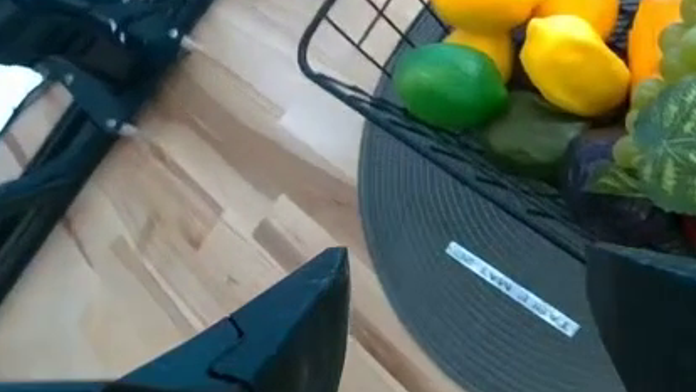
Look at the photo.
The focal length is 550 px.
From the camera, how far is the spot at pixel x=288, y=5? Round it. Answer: 0.52 meters.
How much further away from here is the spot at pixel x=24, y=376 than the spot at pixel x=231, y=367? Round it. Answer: 0.50 meters.
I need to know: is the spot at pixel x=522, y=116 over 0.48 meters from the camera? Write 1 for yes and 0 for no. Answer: 0
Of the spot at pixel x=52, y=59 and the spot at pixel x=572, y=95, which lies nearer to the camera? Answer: The spot at pixel x=572, y=95.
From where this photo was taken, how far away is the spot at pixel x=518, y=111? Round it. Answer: 0.32 meters.
